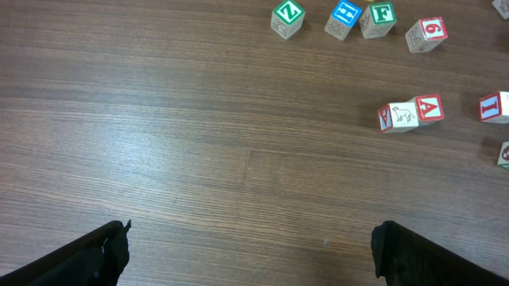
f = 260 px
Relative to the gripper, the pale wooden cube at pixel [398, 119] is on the right.
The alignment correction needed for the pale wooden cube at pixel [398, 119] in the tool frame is 0.16 meters right and 0.03 meters down.
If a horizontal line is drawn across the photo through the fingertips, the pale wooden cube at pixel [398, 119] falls above it.
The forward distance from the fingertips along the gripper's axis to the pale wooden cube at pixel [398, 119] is 0.20 meters.
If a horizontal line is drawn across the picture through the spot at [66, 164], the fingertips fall below it.
